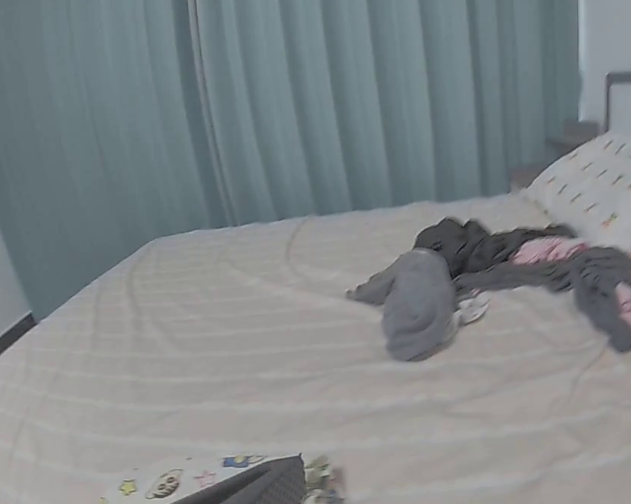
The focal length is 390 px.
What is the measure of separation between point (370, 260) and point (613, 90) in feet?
3.613

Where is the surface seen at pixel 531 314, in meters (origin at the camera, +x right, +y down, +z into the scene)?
(0.390, 0.118, 0.641)

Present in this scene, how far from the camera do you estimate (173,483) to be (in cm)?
45.3

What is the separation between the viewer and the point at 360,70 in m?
1.646

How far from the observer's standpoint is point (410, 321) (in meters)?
0.626

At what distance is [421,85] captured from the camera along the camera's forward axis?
62.83 inches

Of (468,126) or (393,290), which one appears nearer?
(393,290)

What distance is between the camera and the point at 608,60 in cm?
111.3

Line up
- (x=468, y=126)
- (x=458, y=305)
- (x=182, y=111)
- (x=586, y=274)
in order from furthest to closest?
(x=182, y=111)
(x=468, y=126)
(x=458, y=305)
(x=586, y=274)

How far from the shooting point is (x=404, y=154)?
68.71 inches

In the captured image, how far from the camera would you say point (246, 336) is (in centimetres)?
85.1

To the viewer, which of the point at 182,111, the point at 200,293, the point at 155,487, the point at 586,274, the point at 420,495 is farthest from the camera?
the point at 182,111

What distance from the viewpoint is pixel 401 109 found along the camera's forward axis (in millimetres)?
1679

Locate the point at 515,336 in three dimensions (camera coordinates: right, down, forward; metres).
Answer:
(0.331, 0.147, 0.597)

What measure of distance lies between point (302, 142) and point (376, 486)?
1583 millimetres

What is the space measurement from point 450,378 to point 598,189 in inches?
29.52

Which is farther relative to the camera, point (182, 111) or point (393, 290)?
point (182, 111)

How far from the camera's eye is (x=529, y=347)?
55.7cm

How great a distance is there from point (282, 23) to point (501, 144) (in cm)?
112.7

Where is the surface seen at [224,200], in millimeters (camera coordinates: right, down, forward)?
(-441, -244, 1975)

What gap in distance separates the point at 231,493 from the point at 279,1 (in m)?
1.905

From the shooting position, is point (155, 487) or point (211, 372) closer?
point (155, 487)

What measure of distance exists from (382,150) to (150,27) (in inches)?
49.25
